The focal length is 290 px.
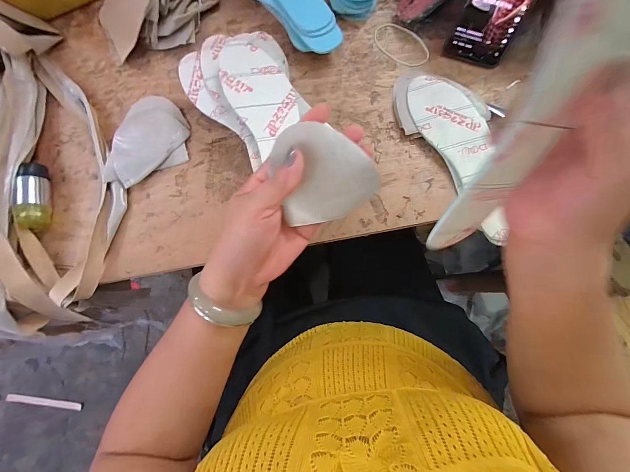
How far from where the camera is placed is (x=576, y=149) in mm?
163

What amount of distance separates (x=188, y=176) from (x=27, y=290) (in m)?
0.22

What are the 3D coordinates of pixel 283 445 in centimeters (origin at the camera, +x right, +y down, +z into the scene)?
(-2.2, 14.6, 20.7)

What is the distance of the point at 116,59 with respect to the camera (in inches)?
16.68

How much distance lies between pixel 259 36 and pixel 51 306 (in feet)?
1.46

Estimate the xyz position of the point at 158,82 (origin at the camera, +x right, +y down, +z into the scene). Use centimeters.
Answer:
(-22.5, -22.2, 41.7)

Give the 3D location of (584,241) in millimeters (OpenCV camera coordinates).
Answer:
(168, 3, 183)

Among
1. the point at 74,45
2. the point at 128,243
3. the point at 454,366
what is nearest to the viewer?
the point at 454,366

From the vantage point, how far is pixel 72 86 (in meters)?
0.39

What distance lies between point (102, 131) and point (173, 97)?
10.6cm

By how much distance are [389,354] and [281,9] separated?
466 mm

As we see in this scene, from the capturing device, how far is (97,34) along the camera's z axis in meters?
0.44

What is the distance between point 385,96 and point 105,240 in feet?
1.33

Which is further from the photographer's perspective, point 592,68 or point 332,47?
point 332,47

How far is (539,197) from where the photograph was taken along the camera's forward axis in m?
0.19

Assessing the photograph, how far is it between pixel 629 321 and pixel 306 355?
2.185 feet

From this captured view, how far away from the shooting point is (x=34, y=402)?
3.198 feet

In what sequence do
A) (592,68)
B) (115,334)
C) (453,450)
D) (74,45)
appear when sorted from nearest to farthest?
(592,68)
(453,450)
(74,45)
(115,334)

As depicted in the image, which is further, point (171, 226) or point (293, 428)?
point (171, 226)

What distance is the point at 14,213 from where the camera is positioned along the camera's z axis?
0.34m

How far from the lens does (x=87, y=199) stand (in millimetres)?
377

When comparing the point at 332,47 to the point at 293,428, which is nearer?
the point at 293,428

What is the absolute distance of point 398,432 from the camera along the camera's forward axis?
211mm
